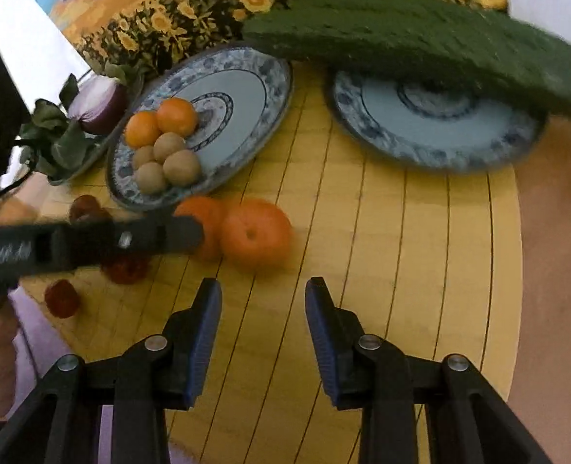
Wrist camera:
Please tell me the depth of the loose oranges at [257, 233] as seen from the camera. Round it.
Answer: 5 in or so.
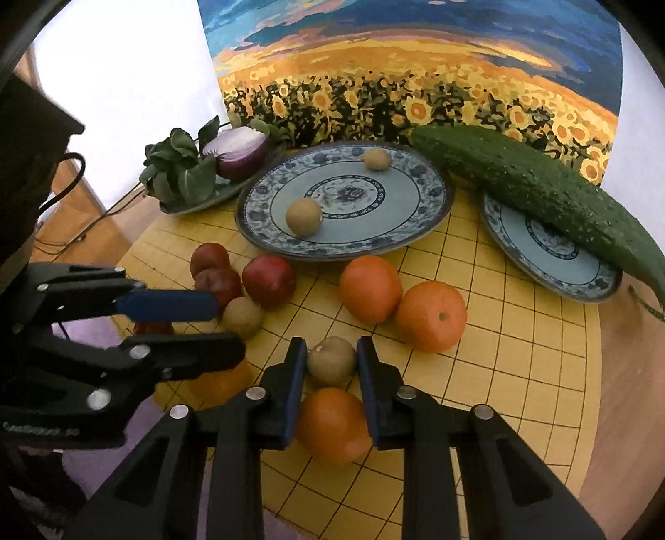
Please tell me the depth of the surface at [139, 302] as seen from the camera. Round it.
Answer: 4 in or so.
